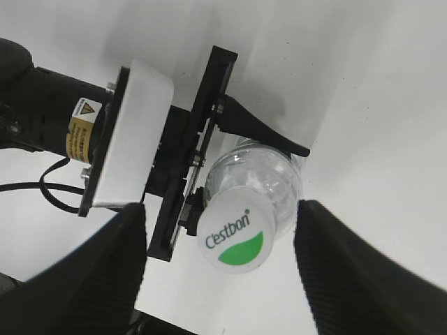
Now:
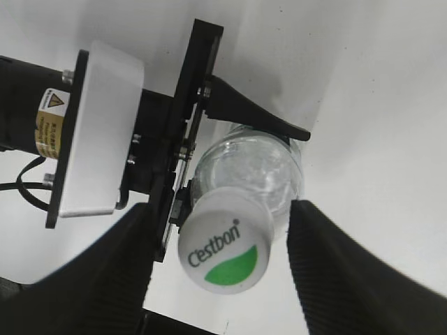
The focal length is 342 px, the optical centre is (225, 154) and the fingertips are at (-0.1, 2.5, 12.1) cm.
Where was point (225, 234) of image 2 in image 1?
[238, 221]
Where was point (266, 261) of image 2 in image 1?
[270, 246]
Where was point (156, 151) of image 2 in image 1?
[174, 157]
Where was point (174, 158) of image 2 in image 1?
[188, 164]
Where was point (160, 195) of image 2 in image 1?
[173, 198]
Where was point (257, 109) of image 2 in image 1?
[263, 126]
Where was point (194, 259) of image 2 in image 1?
[210, 242]
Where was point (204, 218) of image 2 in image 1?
[220, 208]
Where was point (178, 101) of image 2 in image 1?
[194, 115]
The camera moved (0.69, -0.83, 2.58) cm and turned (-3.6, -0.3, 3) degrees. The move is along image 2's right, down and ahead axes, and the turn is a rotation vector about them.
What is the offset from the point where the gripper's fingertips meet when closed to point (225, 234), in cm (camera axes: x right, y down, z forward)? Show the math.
Match in image 1: (238, 221)
Lens distortion: small
Without the rotation = (238, 221) rotated by (3.6, 0.3, -3) degrees = (243, 198)
Parallax in y = 198 − 234 = -36 px
Pixels from centre = 198 − 154 = 44 px
Depth = (focal length × move down − pixels from centre × move ahead) ÷ parallax = (342 × (-0.83) − 44 × 2.58) ÷ (-36) = (-283.86 − 113.52) ÷ (-36) = -397.38 ÷ (-36) = 11.0 cm
Right of the camera = (x − centre x) × depth ÷ focal length = (225 − 225) × 11.0 ÷ 342 = 0.0 cm
Down from the camera = (y − centre y) × depth ÷ focal length = (234 − 154) × 11.0 ÷ 342 = 2.6 cm
From the fingertips = (right, down, depth) − fingertips = (0.0, 2.6, 11.0) − (-0.1, 2.5, 12.1) = (0.1, 0.1, -1.1) cm
Between the fingers? yes
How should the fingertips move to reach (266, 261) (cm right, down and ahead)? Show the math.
Match in image 1: (270, 246)
Lens distortion: small
Without the rotation = (270, 246) rotated by (3.6, 0.3, -3) degrees = (275, 221)
Parallax in y = 221 − 261 = -40 px
Pixels from centre = 221 − 154 = 67 px
Depth = (focal length × move down − pixels from centre × move ahead) ÷ parallax = (342 × (-0.83) − 67 × 2.58) ÷ (-40) = (-283.86 − 172.86) ÷ (-40) = -456.72 ÷ (-40) = 11.4 cm
Right of the camera = (x − centre x) × depth ÷ focal length = (266 − 225) × 11.4 ÷ 342 = 1.4 cm
Down from the camera = (y − centre y) × depth ÷ focal length = (261 − 154) × 11.4 ÷ 342 = 3.6 cm
From the fingertips = (right, down, depth) − fingertips = (1.4, 3.6, 11.4) − (-0.1, 2.5, 12.1) = (1.5, 1.1, -0.7) cm
Between the fingers? yes
